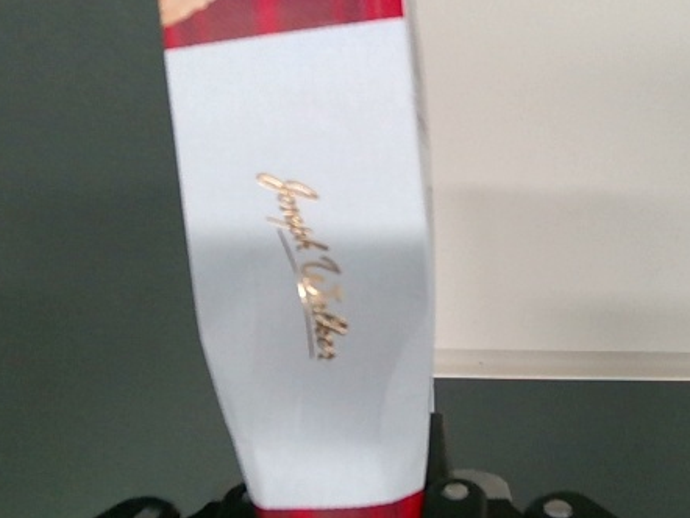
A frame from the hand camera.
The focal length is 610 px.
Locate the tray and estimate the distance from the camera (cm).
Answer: <639, 172>, 38 centimetres
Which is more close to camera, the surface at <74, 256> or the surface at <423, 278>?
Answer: The surface at <423, 278>
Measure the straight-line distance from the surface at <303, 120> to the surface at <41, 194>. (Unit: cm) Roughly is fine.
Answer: 38 centimetres
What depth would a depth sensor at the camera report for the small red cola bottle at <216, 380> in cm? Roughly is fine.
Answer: No small red cola bottle in view
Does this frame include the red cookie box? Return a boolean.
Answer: True
